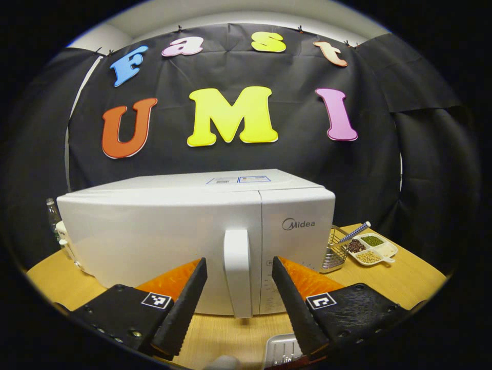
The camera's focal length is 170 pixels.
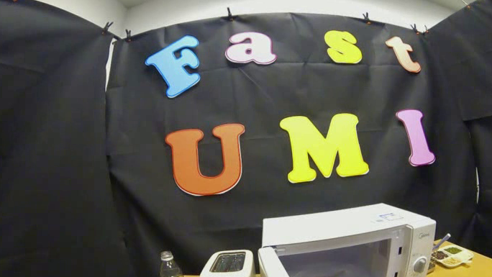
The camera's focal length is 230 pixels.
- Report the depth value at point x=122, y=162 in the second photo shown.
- Roughly 79 centimetres
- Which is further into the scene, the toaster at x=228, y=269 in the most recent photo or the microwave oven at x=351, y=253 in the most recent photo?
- The microwave oven
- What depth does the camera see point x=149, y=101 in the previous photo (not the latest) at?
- Roughly 52 centimetres
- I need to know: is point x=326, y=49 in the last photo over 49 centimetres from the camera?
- Yes
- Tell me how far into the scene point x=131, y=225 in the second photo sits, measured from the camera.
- Roughly 75 centimetres
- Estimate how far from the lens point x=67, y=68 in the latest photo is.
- Roughly 65 centimetres
